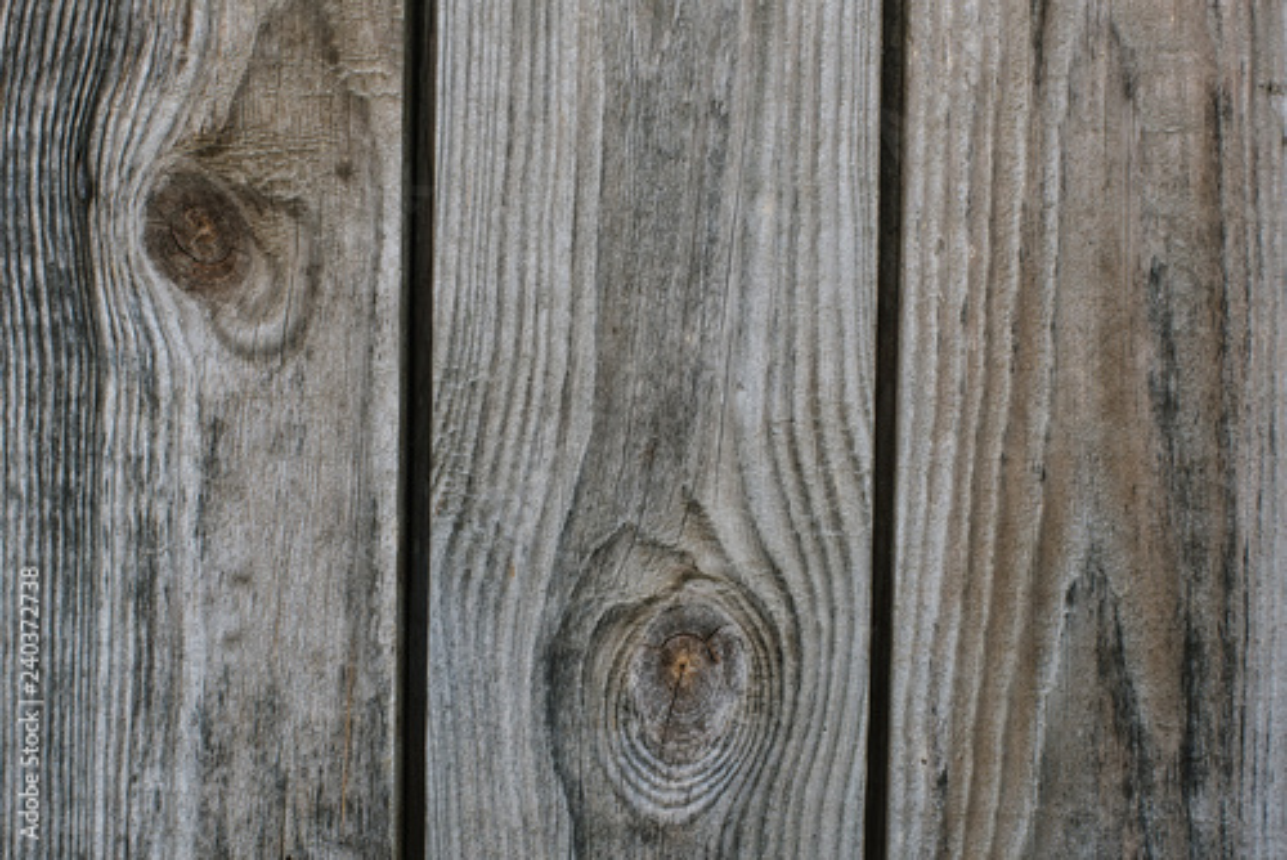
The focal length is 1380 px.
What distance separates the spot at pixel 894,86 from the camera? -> 0.305 m
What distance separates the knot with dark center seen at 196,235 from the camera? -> 0.301 m
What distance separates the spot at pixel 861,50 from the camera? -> 0.302 m
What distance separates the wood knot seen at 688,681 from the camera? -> 0.300 m
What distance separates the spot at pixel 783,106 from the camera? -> 0.302 m
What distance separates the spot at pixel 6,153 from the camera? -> 0.300 m
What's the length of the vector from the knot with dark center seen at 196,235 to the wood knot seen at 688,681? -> 0.145 m
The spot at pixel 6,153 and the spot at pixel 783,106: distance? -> 0.170 m
